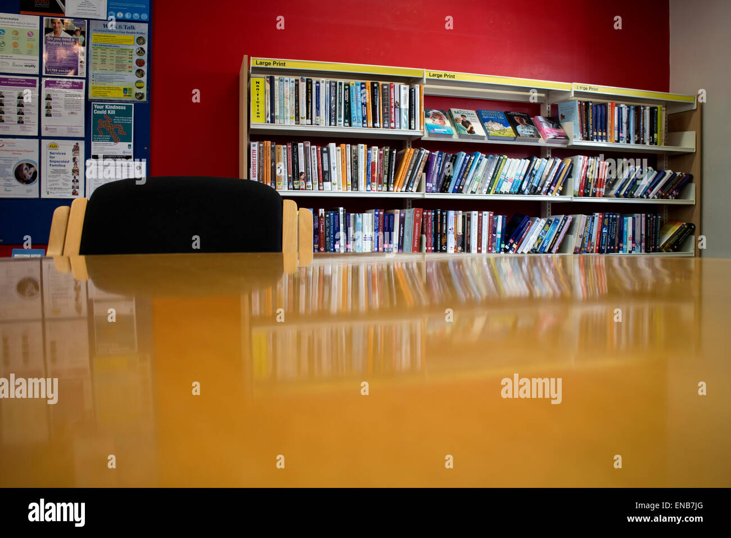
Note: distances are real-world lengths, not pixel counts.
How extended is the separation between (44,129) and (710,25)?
4554mm

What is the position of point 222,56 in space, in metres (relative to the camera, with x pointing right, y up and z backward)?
(-0.90, 1.33, -3.41)

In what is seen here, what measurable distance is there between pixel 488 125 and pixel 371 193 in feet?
3.32

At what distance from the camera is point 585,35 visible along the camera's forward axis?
407cm

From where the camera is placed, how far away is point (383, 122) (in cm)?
329

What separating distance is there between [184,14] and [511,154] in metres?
2.34

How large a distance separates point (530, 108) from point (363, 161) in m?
1.43

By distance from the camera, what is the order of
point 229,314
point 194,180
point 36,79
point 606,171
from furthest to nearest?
point 606,171 > point 36,79 > point 194,180 > point 229,314

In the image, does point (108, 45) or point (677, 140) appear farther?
point (677, 140)

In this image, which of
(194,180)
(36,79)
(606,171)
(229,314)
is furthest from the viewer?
(606,171)

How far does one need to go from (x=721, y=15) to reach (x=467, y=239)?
2.48m

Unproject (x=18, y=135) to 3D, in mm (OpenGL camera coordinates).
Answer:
(-2025, 780, -3188)

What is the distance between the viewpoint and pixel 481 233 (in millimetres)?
3594

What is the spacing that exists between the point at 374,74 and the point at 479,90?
0.84 m

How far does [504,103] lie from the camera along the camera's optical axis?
3.87 meters

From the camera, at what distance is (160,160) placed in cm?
334

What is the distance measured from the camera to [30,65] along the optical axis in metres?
3.20

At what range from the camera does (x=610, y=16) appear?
414cm

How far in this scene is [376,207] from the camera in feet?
12.0

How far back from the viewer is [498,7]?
3.88 meters

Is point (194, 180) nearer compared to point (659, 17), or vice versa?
point (194, 180)

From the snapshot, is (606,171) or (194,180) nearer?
(194,180)

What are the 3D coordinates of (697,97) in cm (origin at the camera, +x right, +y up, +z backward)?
(242, 125, -397)
